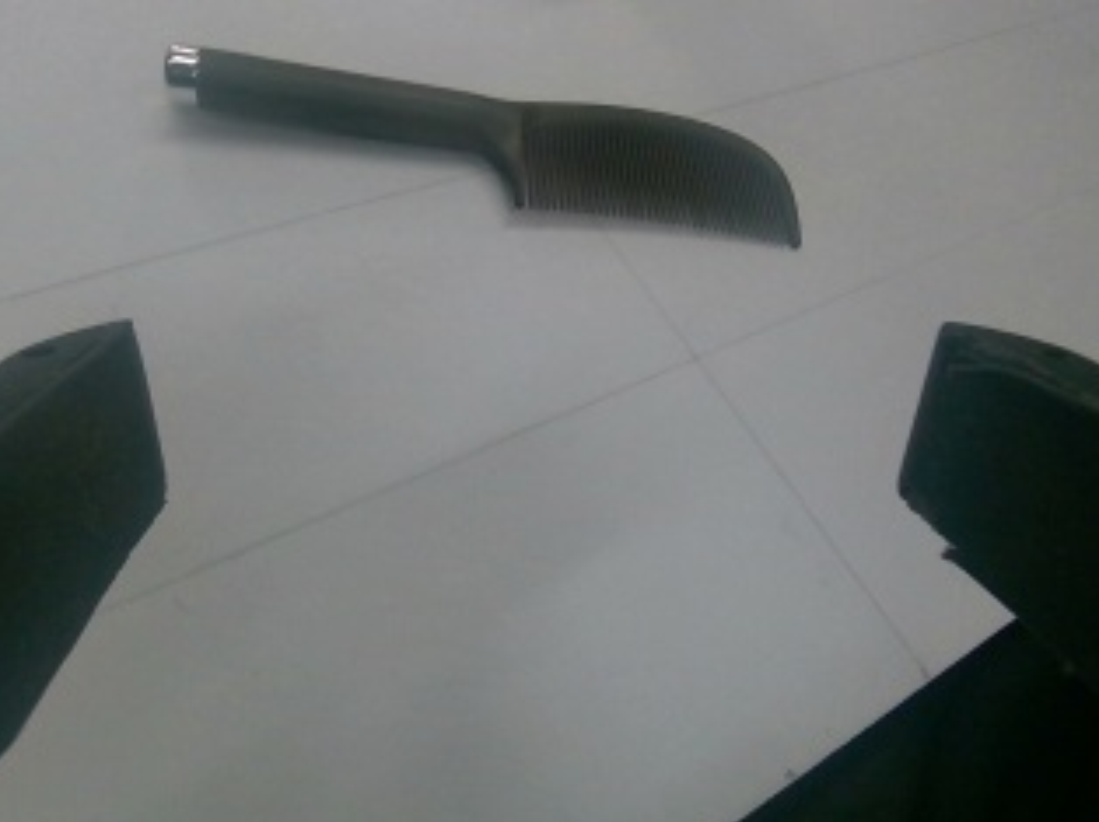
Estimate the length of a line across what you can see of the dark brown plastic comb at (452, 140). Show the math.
True span ≈ 20.6 cm
Endpoints: (201, 104), (790, 189)
Span in the image = √((790 − 201)² + (189 − 104)²) = 595 px
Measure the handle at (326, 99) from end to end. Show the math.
True span ≈ 11.3 cm
Endpoints: (167, 72), (515, 132)
Span in the image = √((515 − 167)² + (132 − 72)²) = 353 px
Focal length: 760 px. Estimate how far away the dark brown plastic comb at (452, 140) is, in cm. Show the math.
Distance = focal length × true span / span in the image = 760 × 20.6 / 595 = 26.3 cm
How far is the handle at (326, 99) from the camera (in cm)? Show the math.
Distance = focal length × true span / span in the image = 760 × 11.3 / 353 = 24.3 cm
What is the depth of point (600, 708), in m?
0.179
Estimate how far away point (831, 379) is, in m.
0.241
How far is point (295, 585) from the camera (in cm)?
18.0
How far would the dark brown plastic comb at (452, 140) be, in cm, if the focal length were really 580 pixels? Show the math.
Distance = focal length × true span / span in the image = 580 × 20.6 / 595 = 20.1 cm
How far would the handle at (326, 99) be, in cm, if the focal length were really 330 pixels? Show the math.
Distance = focal length × true span / span in the image = 330 × 11.3 / 353 = 10.6 cm
